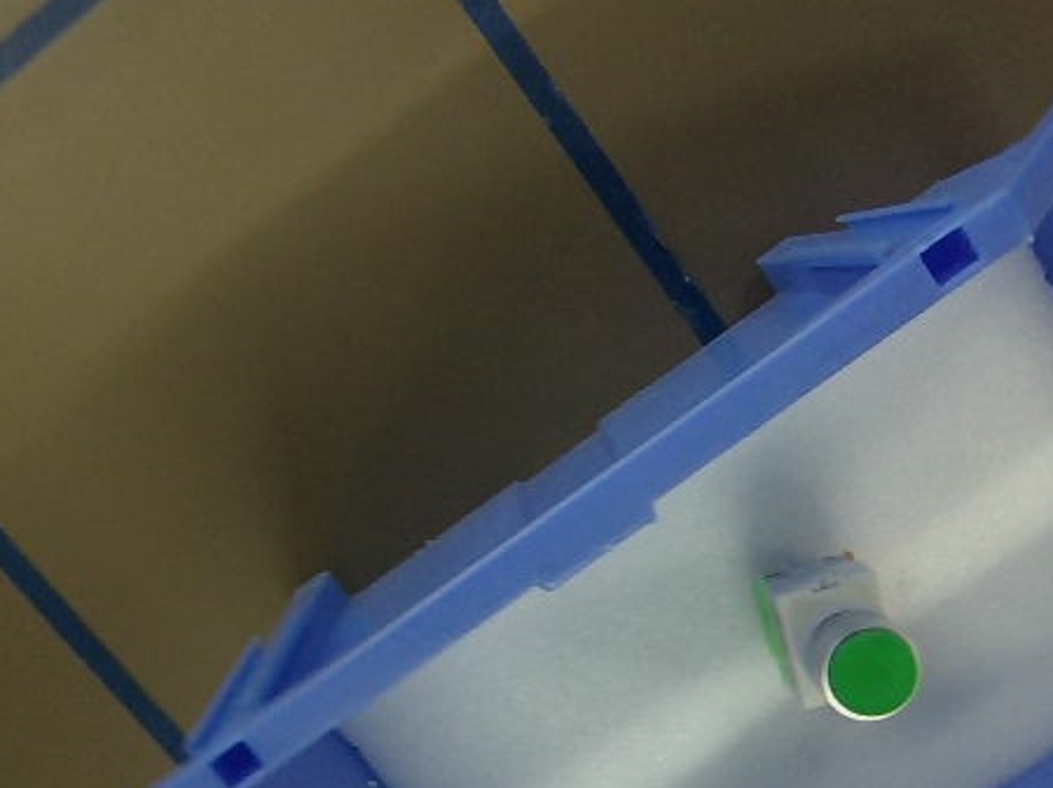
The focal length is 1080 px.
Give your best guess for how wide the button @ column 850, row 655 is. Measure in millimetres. Probably around 28 mm.
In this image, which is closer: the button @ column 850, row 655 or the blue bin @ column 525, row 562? the blue bin
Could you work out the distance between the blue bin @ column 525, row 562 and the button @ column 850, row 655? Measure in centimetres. About 12.8 cm.
